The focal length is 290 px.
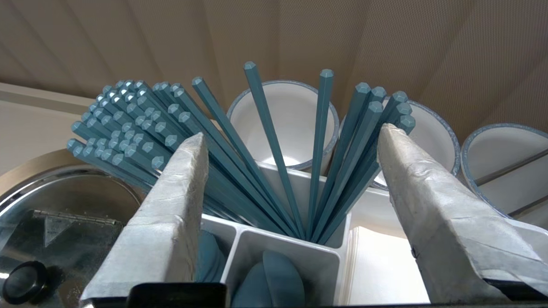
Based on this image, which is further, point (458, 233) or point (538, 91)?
point (538, 91)

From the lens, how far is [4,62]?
1.337 feet

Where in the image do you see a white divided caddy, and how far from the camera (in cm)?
(320, 266), 21.2 cm

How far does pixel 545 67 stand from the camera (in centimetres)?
23.2

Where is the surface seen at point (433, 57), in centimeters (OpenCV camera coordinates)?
(13.6, -8.2, 24.9)

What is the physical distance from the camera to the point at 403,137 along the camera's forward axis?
0.111 meters

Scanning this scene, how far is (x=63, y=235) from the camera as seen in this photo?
347 mm

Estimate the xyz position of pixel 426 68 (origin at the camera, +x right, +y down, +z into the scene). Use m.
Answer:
(0.136, -0.076, 0.260)

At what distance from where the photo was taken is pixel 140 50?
32.8 cm

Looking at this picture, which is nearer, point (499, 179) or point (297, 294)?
point (297, 294)

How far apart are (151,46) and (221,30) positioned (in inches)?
3.67

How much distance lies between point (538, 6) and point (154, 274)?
0.276 m

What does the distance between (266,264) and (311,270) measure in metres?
0.036

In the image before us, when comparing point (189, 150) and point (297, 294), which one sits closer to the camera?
point (189, 150)

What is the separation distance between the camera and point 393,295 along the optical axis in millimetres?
229

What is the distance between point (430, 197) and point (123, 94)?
174 millimetres

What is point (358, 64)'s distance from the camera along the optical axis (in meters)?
0.276

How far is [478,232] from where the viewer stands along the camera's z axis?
2.76 inches
